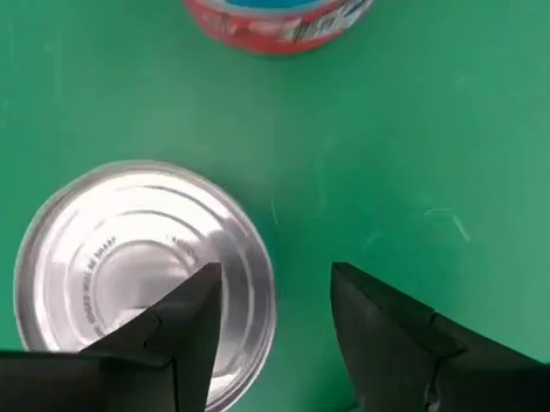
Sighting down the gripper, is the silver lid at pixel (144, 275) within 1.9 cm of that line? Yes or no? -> no
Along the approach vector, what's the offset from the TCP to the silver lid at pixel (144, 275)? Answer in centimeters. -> 1.0
